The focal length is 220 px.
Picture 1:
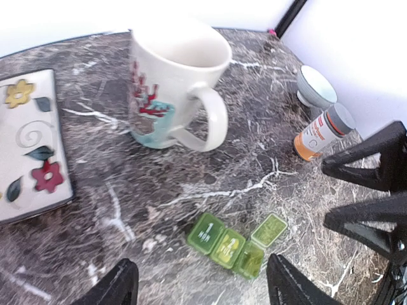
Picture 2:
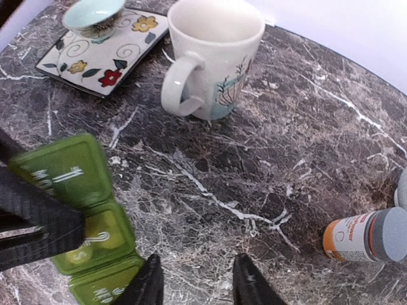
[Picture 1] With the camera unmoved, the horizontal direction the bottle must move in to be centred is left.
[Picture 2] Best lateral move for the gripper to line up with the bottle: right.
